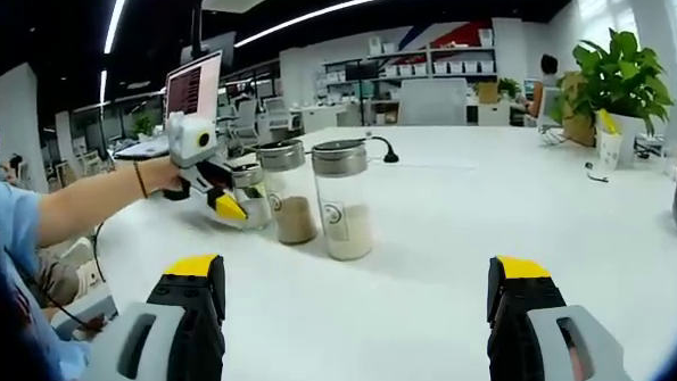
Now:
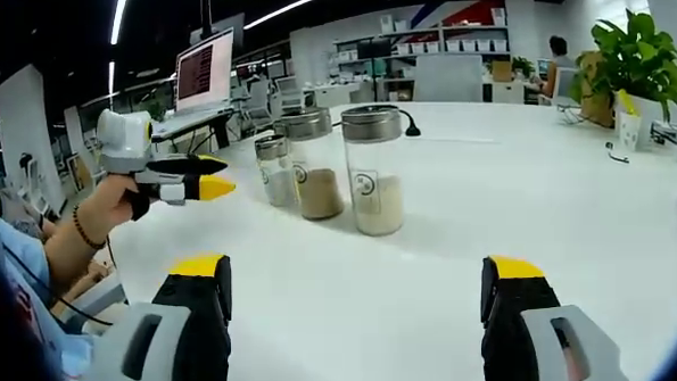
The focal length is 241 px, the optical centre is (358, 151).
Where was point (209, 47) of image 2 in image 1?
[198, 68]
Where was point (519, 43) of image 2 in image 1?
[506, 64]
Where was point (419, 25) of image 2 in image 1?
[407, 47]
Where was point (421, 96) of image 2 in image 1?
[406, 118]
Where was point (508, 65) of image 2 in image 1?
[494, 86]
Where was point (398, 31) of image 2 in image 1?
[387, 53]
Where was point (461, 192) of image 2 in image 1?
[431, 220]
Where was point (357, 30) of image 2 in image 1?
[346, 51]
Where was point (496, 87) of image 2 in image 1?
[482, 108]
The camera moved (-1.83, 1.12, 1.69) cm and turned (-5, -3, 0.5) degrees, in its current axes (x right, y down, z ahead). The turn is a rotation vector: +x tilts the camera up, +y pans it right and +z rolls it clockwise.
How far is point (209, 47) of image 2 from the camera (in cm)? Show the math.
Match in image 1: (198, 68)
Lens distortion: too large to triangulate
Depth ≈ 61.2 cm
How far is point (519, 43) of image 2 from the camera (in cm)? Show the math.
Match in image 1: (506, 64)
Lens distortion: too large to triangulate
Depth ≈ 359.7 cm
